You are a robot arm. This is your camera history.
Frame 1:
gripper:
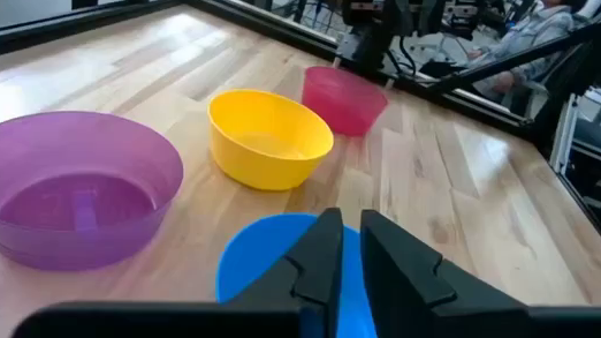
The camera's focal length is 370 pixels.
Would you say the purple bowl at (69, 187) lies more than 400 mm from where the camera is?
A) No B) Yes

A

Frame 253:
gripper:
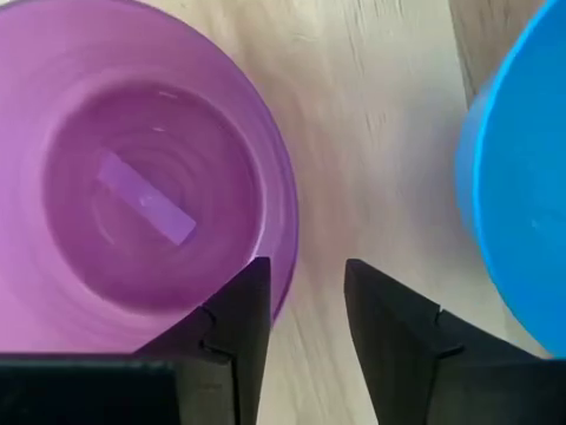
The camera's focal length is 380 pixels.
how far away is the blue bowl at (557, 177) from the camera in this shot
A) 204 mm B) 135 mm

B

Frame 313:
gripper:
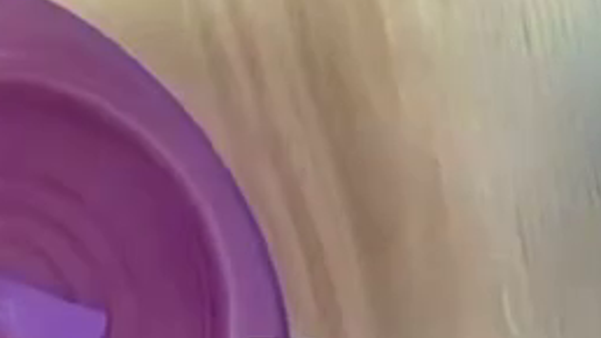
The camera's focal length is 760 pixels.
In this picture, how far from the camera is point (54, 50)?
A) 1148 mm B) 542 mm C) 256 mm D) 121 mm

D

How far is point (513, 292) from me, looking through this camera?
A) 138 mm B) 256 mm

A

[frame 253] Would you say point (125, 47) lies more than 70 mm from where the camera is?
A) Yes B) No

A

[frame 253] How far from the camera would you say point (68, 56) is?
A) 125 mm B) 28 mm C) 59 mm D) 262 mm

A

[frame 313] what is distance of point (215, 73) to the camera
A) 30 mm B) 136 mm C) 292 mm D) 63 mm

B

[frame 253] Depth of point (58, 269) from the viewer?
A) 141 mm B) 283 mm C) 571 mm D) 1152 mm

A

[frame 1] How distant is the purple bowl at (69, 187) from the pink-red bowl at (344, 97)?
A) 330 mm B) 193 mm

A

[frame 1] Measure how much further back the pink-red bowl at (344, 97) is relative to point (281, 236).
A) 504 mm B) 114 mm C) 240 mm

C

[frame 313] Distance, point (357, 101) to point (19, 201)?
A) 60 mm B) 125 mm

A

